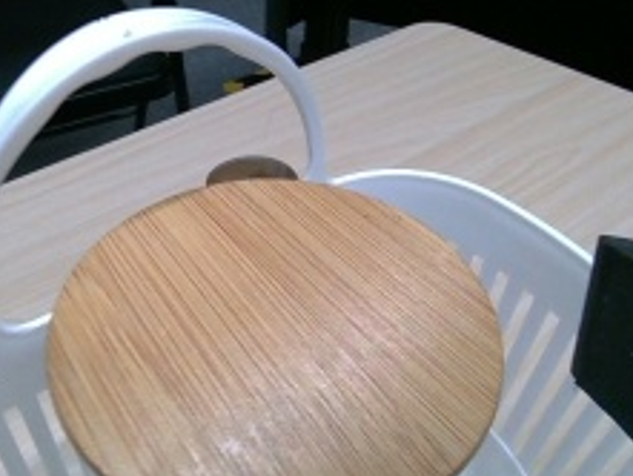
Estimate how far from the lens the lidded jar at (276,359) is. 9 centimeters
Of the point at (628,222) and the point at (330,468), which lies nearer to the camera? the point at (330,468)
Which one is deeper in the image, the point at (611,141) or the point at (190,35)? the point at (611,141)
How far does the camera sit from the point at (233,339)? 9 centimeters
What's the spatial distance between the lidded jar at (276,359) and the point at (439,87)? 37 centimeters
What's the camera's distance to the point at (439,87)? 43 centimeters
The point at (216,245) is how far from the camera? 10 centimeters
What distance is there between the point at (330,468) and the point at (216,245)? 4 centimeters
